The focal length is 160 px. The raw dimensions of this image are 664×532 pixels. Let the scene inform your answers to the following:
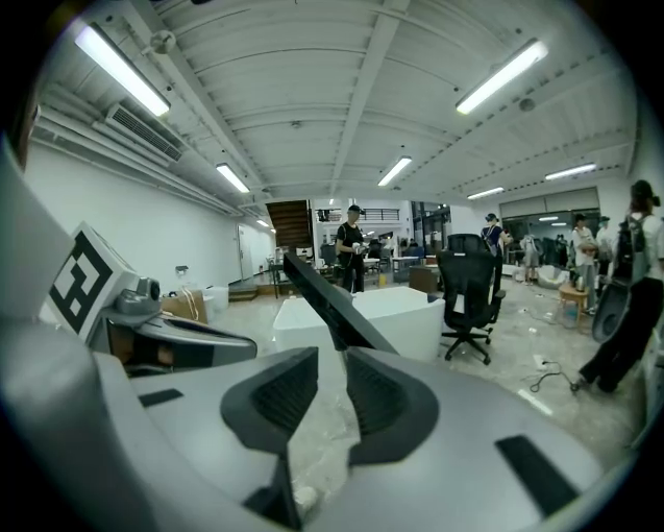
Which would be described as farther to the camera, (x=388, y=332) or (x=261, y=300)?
(x=261, y=300)

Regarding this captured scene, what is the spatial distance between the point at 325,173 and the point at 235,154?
2.012 metres

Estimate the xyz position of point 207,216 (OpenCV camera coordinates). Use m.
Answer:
(-3.163, -1.277, 3.345)

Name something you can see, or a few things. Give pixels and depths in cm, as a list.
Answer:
- black office chair (468,286): 105.0 cm

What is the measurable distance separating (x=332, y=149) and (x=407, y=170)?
188.8 cm

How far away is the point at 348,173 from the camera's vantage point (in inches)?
134.01

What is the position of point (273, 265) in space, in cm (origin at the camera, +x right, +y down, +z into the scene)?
(-143.6, -1.5, 375.0)

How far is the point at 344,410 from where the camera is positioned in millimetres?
832

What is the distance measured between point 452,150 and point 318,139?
245.4 cm

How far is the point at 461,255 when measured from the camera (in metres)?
1.044

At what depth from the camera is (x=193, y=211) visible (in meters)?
2.785

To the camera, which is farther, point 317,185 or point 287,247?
point 287,247

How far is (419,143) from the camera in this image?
2.122 meters

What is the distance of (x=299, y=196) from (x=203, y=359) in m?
4.492

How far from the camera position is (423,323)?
1155mm

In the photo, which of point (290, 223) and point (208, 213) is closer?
point (208, 213)

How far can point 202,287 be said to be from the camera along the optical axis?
117.14 inches

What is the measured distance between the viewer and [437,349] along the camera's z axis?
1.202 metres
